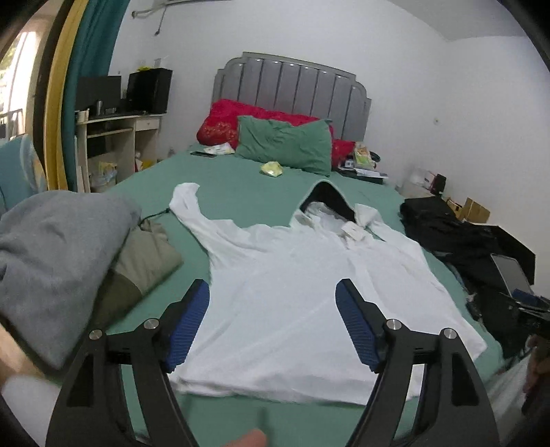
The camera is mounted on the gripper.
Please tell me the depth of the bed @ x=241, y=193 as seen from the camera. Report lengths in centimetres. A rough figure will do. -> 76 centimeters
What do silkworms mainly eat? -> Mulberry leaves
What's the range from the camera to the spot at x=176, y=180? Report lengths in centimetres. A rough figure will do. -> 78 centimeters
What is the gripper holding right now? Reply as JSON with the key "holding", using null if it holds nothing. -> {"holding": null}
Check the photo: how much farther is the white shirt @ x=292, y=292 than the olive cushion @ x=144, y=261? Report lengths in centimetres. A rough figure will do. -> 7 centimeters
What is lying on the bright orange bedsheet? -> The bedsheet is green, not orange, and a white garment is spread out on it.
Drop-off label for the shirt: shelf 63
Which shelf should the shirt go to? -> Shelf 63
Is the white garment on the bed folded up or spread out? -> Spread out
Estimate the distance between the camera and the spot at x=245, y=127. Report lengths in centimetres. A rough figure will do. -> 132 centimeters
